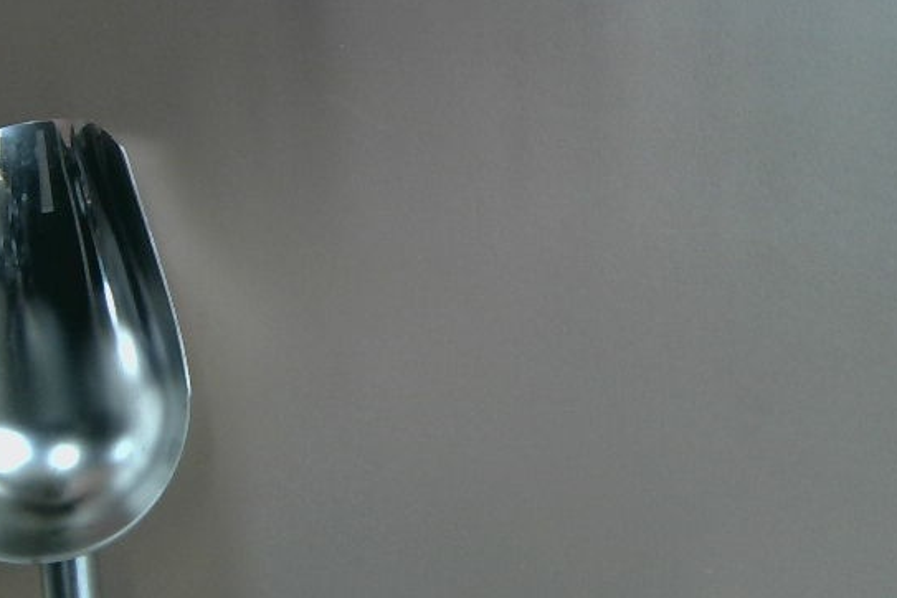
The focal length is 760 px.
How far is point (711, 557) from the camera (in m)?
0.312
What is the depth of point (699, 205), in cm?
29.9
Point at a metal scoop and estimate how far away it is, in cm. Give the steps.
Location: (42, 387)
Endpoints: (31, 563), (60, 121)
Size in pixels = √((60 - 31)² + (563 - 121)²) = 443 px
Real size ≈ 14.9 cm
Depth = focal length · real size / size in pixels = 760 · 14.9 / 443 = 25.6 cm
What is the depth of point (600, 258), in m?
0.299
